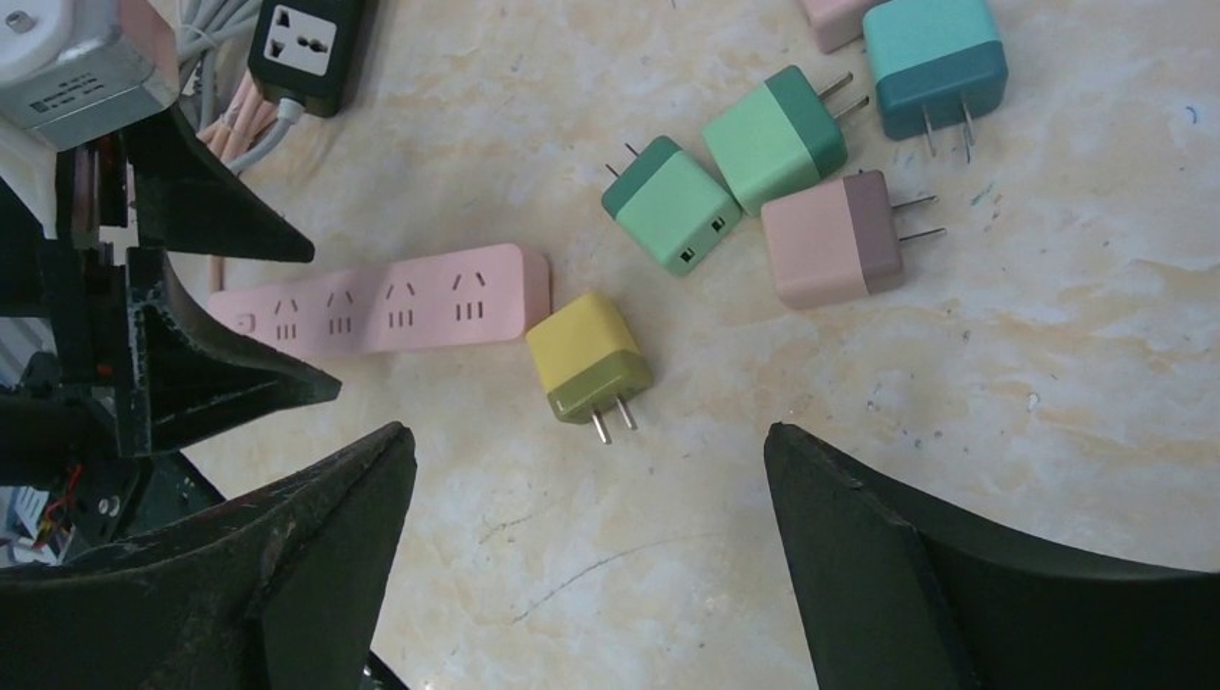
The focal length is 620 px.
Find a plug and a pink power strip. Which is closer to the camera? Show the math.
Plug: at (594, 373), depth ≈ 25.7 cm
Pink power strip: at (463, 298), depth ≈ 29.2 cm
Compare the depths: 25.7 < 29.2
Closer to the camera: plug
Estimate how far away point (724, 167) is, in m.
0.250
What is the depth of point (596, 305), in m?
0.265
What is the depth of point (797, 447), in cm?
12.6
